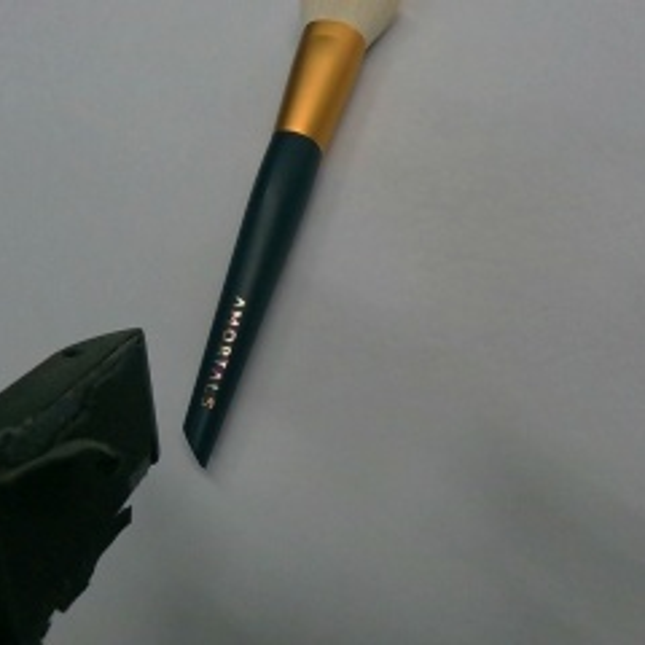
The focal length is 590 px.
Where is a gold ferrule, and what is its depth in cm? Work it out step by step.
Pixel: (329, 55)
Edges: (290, 72), (351, 92)
Size in the image = sqrt((351 - 290)^2 + (92 - 72)^2) = 64 px
Real size ≈ 2.1 cm
Depth = focal length * real size / size in the image = 590 * 2.1 / 64 = 19.4 cm
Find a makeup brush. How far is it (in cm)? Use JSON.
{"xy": [321, 90], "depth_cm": 18.6}
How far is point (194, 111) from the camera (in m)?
0.207
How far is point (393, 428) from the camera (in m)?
0.159
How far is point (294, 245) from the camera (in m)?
0.183
